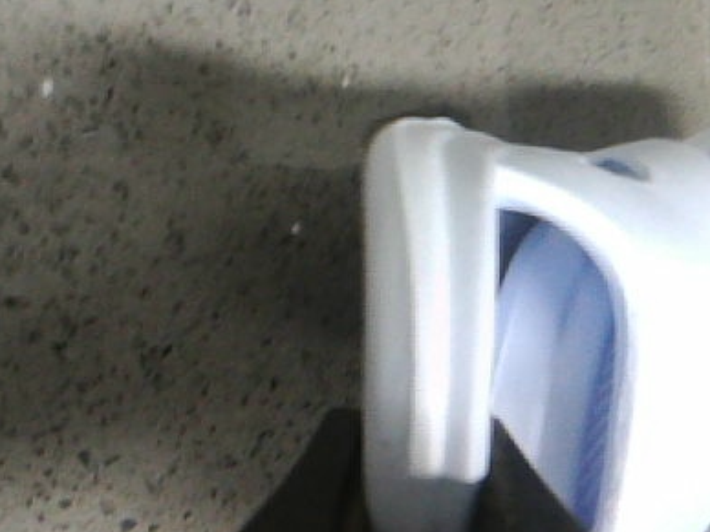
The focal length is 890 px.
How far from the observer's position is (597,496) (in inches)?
6.67

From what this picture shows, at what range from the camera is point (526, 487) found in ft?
0.315

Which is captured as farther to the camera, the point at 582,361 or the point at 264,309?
the point at 264,309

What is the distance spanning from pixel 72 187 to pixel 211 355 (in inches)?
1.82

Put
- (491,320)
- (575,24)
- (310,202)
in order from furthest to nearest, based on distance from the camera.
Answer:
(575,24) > (310,202) > (491,320)

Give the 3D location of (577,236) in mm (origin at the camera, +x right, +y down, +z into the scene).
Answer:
(38, -5, 151)

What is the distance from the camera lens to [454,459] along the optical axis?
9.9cm

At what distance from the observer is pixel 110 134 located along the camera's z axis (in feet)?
0.590

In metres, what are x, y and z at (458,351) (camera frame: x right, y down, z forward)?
(0.012, 0.010, 0.101)

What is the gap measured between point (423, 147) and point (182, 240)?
86 millimetres

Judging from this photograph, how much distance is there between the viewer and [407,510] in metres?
0.100

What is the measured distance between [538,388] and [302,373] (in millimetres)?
59

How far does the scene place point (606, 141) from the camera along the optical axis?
31.7 cm

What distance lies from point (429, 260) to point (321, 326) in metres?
0.117

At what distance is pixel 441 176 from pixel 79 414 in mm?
96

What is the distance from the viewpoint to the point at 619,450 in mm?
163

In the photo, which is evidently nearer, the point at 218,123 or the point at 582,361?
the point at 582,361

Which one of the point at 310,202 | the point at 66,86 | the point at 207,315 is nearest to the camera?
the point at 66,86

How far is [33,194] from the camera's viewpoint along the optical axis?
0.169m

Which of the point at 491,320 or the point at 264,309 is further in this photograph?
the point at 264,309

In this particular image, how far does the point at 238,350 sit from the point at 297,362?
18 millimetres

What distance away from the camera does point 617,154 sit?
0.204 metres

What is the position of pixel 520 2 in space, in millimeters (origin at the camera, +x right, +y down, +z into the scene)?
(52, -82, 279)
